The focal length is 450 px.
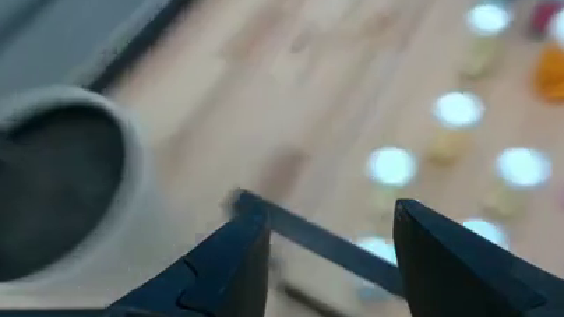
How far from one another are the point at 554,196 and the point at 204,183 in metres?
0.28

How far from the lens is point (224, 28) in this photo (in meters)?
0.51

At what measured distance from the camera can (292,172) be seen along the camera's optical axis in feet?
1.35

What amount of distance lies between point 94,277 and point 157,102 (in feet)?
0.79

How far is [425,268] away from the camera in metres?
0.09

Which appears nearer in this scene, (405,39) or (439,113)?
(439,113)

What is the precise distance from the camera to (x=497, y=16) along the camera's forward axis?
330mm

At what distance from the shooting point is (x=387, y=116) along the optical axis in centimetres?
37.3

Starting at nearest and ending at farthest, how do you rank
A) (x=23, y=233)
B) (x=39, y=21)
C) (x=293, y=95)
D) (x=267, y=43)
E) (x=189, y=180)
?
(x=23, y=233)
(x=189, y=180)
(x=293, y=95)
(x=267, y=43)
(x=39, y=21)

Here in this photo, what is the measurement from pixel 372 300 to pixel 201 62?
30.6cm

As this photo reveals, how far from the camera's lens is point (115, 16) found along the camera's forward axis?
1.82m

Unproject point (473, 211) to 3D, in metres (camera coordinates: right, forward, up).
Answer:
(0.140, 0.327, -0.038)

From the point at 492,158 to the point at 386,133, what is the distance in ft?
0.27

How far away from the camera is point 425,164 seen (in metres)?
0.35

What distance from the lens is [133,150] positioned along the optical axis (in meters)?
0.28

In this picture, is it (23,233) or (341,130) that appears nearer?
(23,233)

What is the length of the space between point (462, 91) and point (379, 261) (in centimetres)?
24.0

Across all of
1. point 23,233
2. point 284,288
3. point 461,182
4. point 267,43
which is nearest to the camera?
point 23,233

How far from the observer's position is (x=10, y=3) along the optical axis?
1953 millimetres

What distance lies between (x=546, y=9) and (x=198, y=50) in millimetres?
339

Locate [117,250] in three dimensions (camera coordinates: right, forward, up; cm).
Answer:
(-9.6, 26.9, -5.4)

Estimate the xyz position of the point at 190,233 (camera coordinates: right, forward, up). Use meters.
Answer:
(-0.079, 0.397, -0.065)

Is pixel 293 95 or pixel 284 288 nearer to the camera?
pixel 284 288
